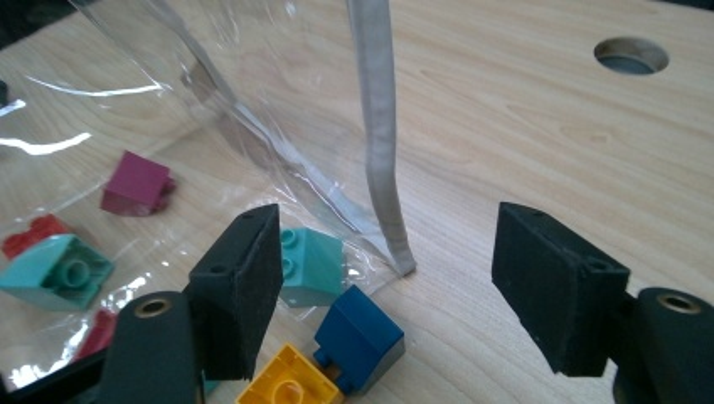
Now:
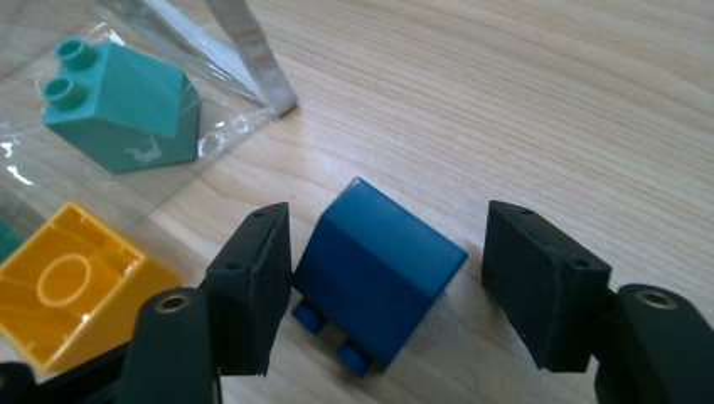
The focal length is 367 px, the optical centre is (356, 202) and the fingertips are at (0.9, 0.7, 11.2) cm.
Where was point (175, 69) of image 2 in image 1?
[338, 241]
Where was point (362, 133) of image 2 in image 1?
[459, 295]
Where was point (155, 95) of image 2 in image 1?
[329, 263]
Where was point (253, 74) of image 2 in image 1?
[388, 244]
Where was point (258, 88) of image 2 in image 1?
[390, 254]
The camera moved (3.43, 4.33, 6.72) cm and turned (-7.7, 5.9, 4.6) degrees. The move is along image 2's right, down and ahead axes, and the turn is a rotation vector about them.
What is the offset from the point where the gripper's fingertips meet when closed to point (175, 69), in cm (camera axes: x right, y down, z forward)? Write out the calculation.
Match in image 1: (338, 241)
Lens distortion: small
Corrected for the turn = (338, 241) rotated by (7.7, -5.9, -4.6) degrees = (301, 195)
Shift in x = 301 - 175 = 126 px
Pixels from centre = 301 - 356 = -55 px
Depth = (focal length · move right - pixels from centre · move ahead) / shift = (367 · 3.43 - (-55) · 6.72) / 126 = (1258.81 - (-369.6)) / 126 = 1628.41 / 126 = 12.9 cm
Right of the camera = (x - centre x) · depth / focal length = (175 - 356) · 12.9 / 367 = -6.4 cm
Down from the camera = (y - centre y) · depth / focal length = (69 - 202) · 12.9 / 367 = -4.7 cm
Offset = (right, down, depth) - fingertips = (-6.4, -4.7, 12.9) - (0.9, 0.7, 11.2) = (-7.3, -5.4, 1.7) cm
Between the fingers? no
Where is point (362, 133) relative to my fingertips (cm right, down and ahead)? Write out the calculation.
Match in image 1: (459, 295)
Lens distortion: small
Corrected for the turn = (459, 295) rotated by (7.7, -5.9, -4.6) degrees = (422, 236)
Shift in y = 236 - 133 = 103 px
Pixels from centre = 236 - 202 = 34 px
Depth = (focal length · move down - pixels from centre · move ahead) / shift = (367 · 4.33 - 34 · 6.72) / 103 = (1589.11 - 228.48) / 103 = 1360.63 / 103 = 13.2 cm
Right of the camera = (x - centre x) · depth / focal length = (362 - 356) · 13.2 / 367 = 0.2 cm
Down from the camera = (y - centre y) · depth / focal length = (133 - 202) · 13.2 / 367 = -2.5 cm
Offset = (right, down, depth) - fingertips = (0.2, -2.5, 13.2) - (0.9, 0.7, 11.2) = (-0.7, -3.2, 2.0) cm
Between the fingers? no
